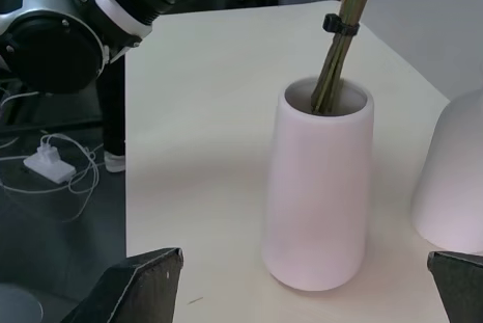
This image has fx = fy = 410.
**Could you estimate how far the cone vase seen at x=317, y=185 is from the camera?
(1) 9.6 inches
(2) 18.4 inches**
(1)

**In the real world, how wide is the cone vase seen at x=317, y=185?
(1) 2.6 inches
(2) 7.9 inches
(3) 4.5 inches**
(1)

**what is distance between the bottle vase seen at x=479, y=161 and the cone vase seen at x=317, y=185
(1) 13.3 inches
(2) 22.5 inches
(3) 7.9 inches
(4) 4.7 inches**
(4)

